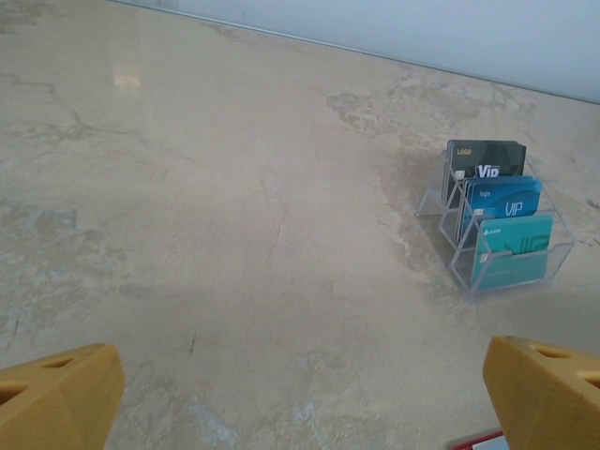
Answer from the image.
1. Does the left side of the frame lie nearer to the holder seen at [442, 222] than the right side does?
No
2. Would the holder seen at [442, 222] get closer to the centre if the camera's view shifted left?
No
